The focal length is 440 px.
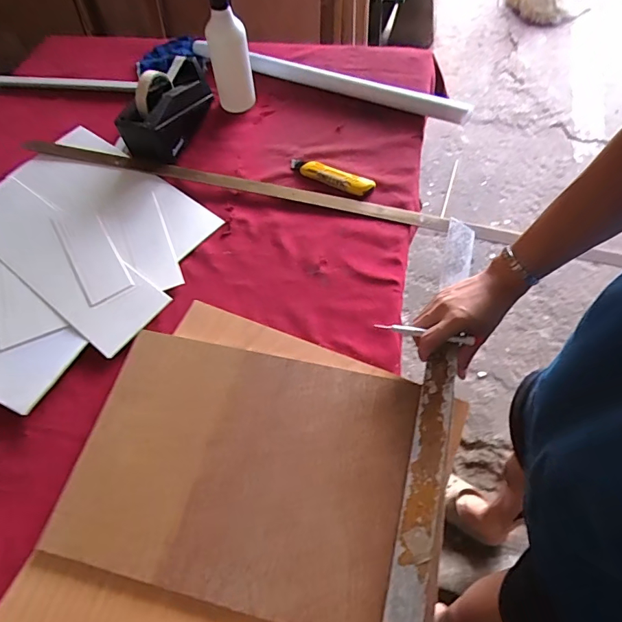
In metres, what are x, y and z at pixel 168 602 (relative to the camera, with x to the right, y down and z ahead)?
(-0.148, 0.303, 0.466)

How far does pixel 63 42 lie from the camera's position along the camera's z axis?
99.8cm

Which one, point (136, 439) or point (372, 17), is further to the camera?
point (372, 17)

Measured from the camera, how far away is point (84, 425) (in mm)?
585

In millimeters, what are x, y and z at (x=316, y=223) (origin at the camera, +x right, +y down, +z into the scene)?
(8, -138, 698)

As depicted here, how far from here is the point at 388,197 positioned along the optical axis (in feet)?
2.372

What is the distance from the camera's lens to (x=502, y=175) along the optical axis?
1.752m

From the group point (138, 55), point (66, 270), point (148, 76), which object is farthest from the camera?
point (138, 55)

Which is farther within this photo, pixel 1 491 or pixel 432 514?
pixel 1 491

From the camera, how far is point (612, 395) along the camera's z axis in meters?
0.340

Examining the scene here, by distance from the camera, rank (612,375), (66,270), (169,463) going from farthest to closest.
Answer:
(66,270)
(169,463)
(612,375)

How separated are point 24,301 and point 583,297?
1.525 meters

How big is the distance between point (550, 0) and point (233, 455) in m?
2.731

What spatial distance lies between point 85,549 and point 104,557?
0.024 m

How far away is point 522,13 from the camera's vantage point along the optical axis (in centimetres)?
224.9

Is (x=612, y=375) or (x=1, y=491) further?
(x=1, y=491)

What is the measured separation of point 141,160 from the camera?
785 mm

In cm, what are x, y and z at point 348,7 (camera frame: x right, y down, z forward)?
(14.7, -119.4, 172.8)

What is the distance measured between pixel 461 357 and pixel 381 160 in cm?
38.4

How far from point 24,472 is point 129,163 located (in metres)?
0.515

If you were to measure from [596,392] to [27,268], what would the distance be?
75.8 cm

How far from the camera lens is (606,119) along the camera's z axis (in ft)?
6.014

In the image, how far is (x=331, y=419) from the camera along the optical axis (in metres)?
0.548
